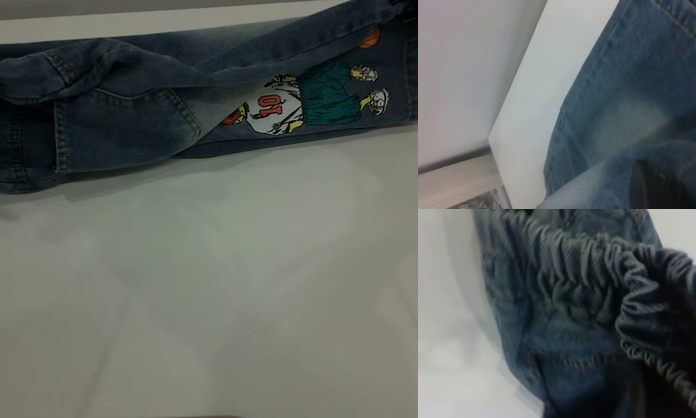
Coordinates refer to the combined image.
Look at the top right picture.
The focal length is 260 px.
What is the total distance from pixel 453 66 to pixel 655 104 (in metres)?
0.37

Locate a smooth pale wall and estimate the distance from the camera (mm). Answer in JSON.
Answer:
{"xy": [465, 74], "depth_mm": 531}

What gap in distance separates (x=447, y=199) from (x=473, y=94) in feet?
1.73

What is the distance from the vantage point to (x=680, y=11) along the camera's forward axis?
220 mm

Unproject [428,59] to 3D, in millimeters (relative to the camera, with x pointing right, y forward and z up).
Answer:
(-209, 445, 79)

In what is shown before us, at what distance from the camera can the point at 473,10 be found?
15.40 inches

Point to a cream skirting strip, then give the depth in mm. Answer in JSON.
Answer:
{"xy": [457, 181], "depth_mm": 969}

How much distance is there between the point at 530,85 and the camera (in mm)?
518

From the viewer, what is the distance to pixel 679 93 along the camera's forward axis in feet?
0.80

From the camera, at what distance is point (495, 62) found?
539mm

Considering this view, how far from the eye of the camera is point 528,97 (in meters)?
0.54

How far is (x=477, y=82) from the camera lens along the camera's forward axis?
1.903 feet

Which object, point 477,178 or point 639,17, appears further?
point 477,178

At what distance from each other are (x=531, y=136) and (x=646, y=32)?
389 mm

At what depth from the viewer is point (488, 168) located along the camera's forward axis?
1.04 metres

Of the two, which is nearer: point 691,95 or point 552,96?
point 691,95

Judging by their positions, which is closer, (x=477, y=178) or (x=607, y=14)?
(x=607, y=14)

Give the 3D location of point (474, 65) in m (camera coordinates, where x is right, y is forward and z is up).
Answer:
(-0.156, 0.516, 0.080)

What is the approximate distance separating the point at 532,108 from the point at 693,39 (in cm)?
36.4
